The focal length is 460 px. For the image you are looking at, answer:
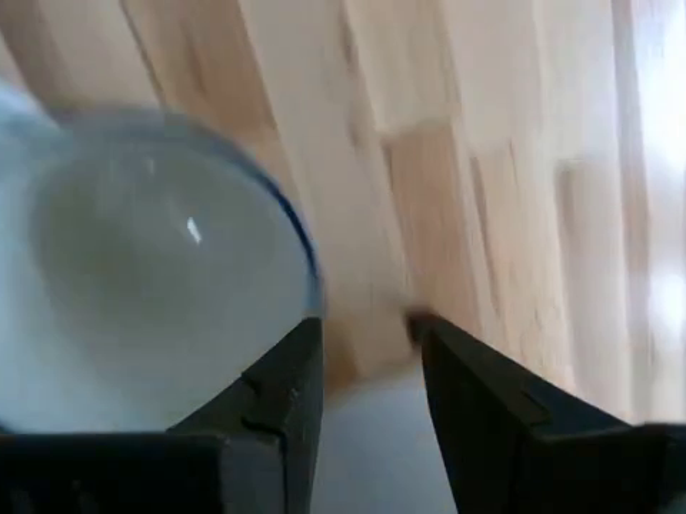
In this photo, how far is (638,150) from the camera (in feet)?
0.865

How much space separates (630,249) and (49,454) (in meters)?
0.318

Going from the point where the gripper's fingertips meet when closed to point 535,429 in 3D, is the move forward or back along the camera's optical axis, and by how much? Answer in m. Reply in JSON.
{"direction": "back", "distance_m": 0.050}

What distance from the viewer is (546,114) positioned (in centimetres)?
24.1

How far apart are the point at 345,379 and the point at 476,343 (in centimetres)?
17.2

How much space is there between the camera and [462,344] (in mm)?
89

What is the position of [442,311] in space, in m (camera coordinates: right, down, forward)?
(0.055, 0.030, 0.257)

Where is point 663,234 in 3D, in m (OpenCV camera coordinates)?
(0.197, -0.014, 0.288)

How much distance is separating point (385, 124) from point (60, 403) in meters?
0.170

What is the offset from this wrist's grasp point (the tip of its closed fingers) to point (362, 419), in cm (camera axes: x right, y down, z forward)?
(-0.1, 4.4, 7.1)

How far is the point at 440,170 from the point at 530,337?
0.121 meters

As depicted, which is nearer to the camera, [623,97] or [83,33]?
[83,33]

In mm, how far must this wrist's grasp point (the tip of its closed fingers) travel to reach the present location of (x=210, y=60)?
143

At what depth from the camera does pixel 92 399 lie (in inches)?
4.51

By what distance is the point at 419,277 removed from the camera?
0.247m

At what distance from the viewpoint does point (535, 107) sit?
23.8cm

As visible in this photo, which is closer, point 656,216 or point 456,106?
point 456,106

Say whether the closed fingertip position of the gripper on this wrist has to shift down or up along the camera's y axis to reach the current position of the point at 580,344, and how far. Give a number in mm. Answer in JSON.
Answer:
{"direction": "down", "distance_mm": 37}

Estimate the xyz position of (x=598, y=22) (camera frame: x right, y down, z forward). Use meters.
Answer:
(0.128, -0.118, 0.234)

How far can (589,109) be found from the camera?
247mm

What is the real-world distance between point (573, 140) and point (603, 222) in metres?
0.055

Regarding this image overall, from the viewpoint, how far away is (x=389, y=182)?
0.227 m

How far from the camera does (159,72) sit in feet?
0.611

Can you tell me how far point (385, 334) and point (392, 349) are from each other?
10 mm

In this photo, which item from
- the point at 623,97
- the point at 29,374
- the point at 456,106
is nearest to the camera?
the point at 29,374

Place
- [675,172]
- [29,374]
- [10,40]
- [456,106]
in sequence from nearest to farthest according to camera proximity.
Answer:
[29,374], [10,40], [456,106], [675,172]

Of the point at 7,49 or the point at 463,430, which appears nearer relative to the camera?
the point at 463,430
